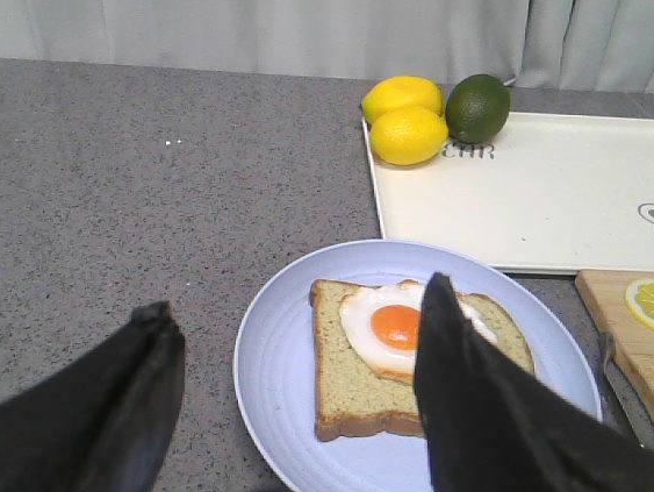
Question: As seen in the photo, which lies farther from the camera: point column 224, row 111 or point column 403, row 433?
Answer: My answer is point column 224, row 111.

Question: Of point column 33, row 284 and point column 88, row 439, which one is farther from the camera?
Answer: Point column 33, row 284 sits farther back.

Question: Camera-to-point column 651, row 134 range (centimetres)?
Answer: Around 67.6 cm.

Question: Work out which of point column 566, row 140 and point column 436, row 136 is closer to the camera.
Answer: It's point column 436, row 136.

